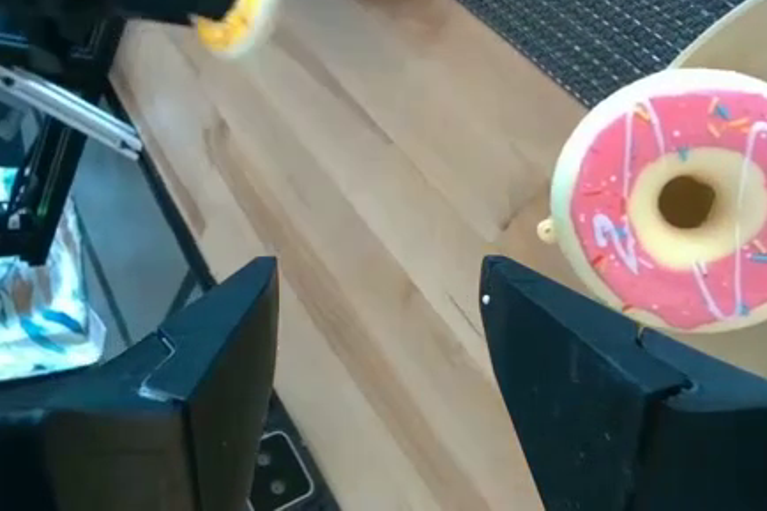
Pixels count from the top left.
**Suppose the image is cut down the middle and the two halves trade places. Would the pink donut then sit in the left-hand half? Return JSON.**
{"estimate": "yes"}

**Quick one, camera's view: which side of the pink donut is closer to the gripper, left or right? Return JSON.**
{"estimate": "left"}

